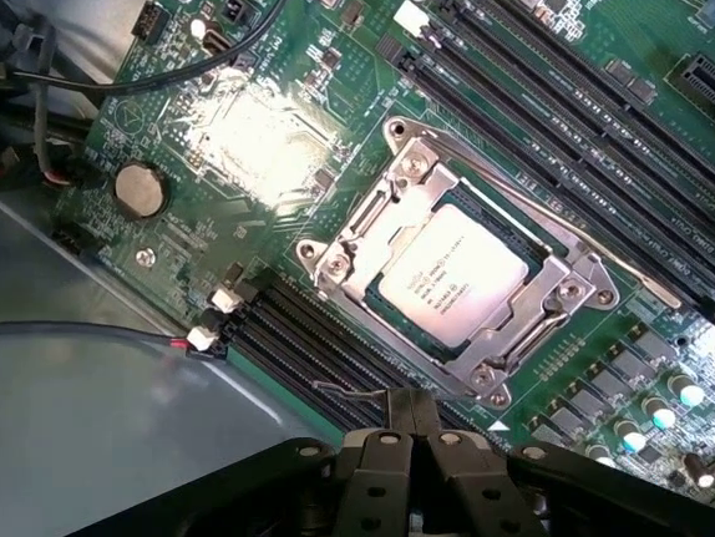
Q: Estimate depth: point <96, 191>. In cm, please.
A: Around 20.2 centimeters
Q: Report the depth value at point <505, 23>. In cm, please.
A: Around 15.1 centimeters
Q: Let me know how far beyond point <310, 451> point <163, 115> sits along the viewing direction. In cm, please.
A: Around 8.1 centimeters
